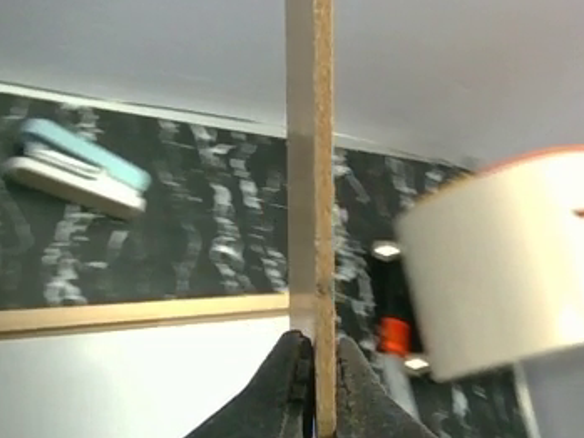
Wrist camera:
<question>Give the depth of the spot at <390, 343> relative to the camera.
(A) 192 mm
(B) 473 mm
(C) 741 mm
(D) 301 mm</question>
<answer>(C)</answer>
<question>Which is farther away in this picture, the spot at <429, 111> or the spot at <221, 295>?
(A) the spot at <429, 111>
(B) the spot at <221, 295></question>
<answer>(A)</answer>
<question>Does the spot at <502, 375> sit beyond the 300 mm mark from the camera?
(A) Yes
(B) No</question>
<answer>(A)</answer>
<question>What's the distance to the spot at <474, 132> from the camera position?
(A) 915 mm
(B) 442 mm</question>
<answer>(A)</answer>
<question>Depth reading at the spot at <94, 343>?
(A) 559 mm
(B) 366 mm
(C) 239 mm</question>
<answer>(A)</answer>
